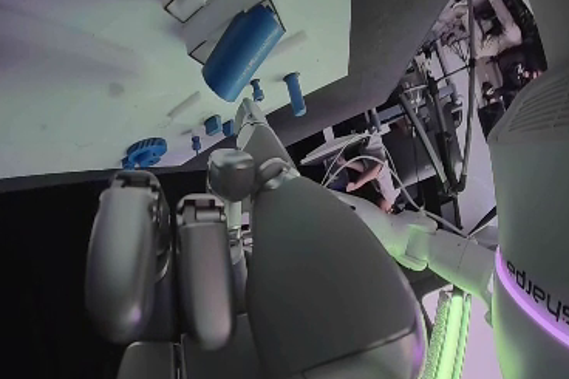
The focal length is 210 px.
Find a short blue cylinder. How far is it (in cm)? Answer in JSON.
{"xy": [249, 37], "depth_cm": 12.0}
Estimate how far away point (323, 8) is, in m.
0.16
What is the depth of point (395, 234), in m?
0.45
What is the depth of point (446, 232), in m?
0.41
